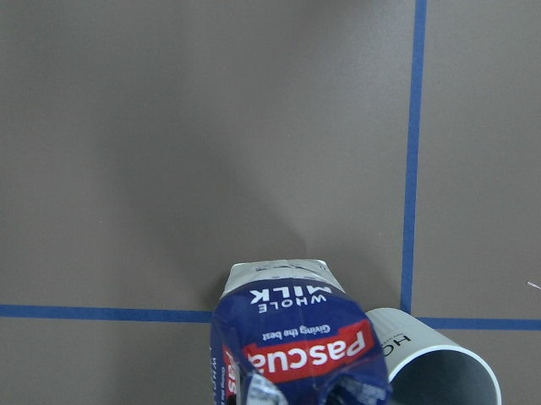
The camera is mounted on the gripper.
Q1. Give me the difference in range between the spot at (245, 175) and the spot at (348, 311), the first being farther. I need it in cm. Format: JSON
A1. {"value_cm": 13.4}

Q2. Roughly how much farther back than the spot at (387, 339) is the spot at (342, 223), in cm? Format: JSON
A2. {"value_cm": 5.8}

